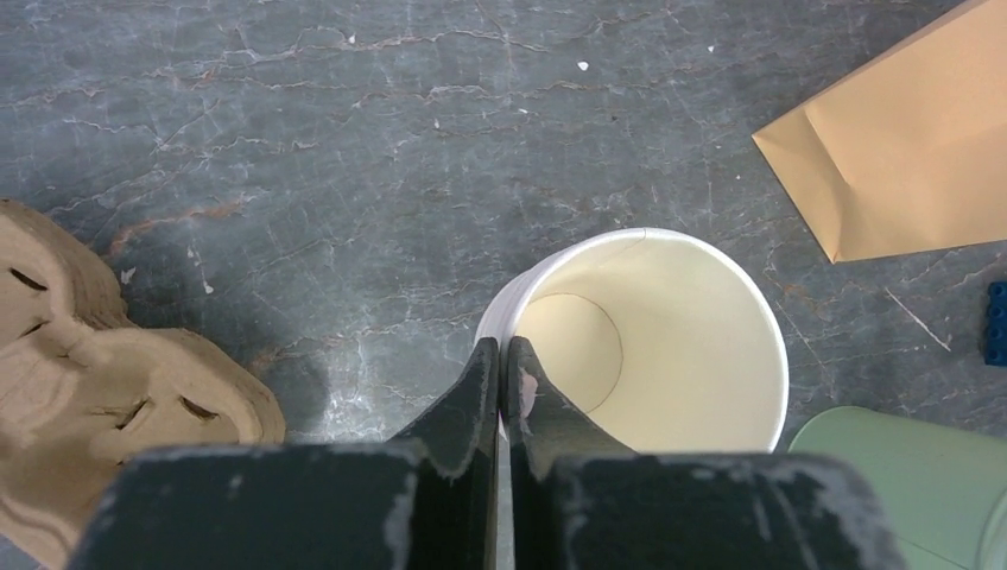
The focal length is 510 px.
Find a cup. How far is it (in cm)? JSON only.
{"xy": [641, 314], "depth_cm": 20.3}
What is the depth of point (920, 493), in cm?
25.9
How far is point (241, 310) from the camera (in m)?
0.319
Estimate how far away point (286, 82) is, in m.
0.332
